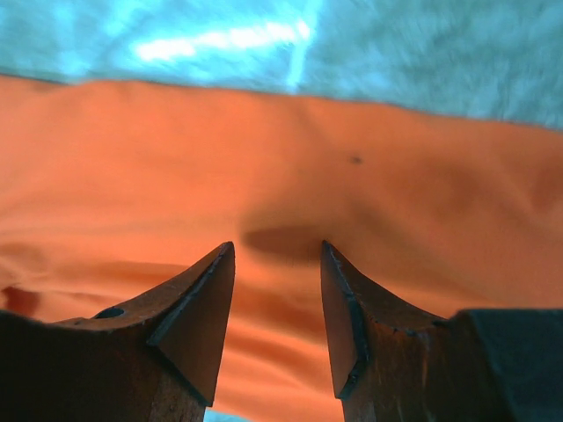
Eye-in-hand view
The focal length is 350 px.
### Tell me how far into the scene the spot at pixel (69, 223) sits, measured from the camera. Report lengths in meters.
That's 0.184 m.

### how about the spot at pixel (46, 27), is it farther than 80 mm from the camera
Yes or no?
yes

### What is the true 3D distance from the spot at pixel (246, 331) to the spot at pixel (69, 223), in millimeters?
approx 111 mm

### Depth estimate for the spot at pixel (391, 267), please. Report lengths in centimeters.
Close to 15.6 cm.

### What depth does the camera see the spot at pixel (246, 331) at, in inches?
7.4 in, roughly.

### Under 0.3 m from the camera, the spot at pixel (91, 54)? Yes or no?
yes

